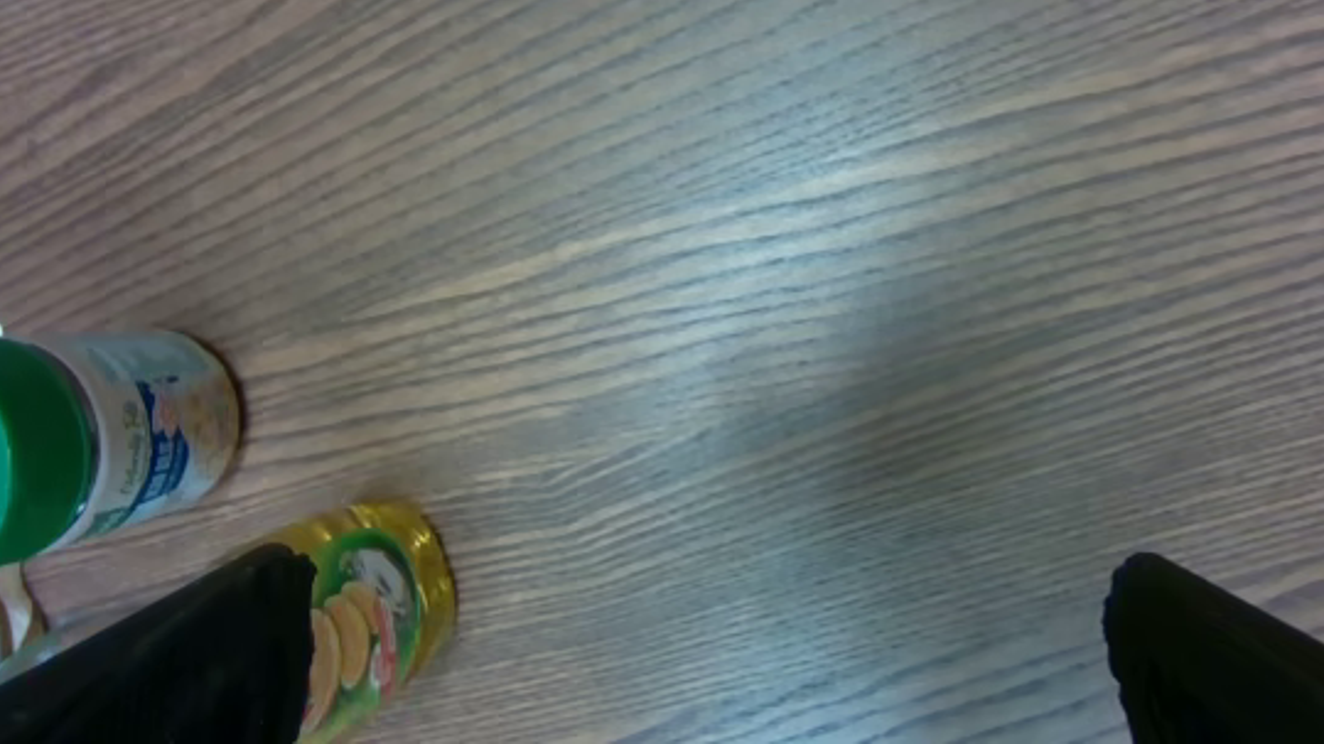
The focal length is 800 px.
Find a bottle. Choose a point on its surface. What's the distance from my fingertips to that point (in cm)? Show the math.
Where the fingertips would meet: pixel (725, 590), depth ~ 9.5 cm
Bottle: pixel (92, 416), depth ~ 22.9 cm
Ahead = object depth - fingertip depth = 22.9 - 9.5 = 13.4 cm
Right of the fingertips ~ -18.4 cm
Down from the fingertips ~ -0.1 cm
Total distance = sqrt(ahead**2 + right**2 + down**2) = sqrt(13.4**2 + (-18.4)**2 + (-0.1)**2) = 22.8 cm
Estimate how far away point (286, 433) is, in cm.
28.7
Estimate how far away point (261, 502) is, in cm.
28.9
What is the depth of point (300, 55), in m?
0.284
